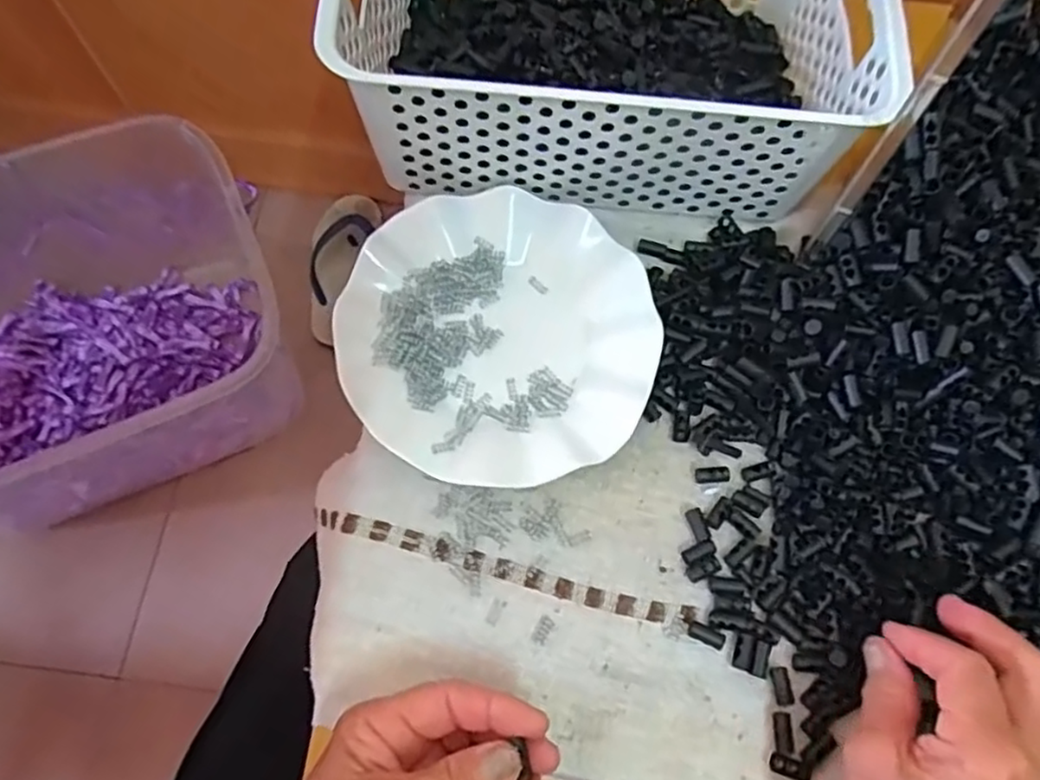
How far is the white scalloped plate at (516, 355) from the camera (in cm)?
39.8
